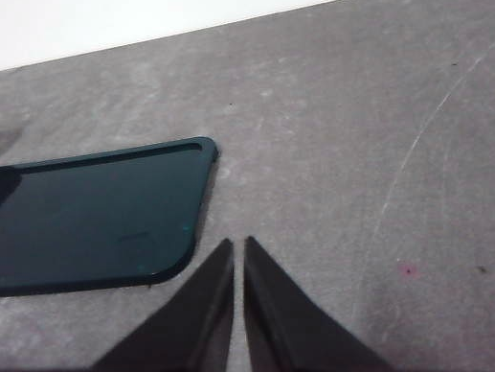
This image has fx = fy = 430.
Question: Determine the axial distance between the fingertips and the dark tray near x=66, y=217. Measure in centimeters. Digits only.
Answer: 21.2

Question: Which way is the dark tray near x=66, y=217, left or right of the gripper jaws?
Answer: left

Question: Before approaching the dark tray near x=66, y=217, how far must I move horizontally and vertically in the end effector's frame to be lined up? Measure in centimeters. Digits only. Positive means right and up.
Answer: (-14.2, -11.2)

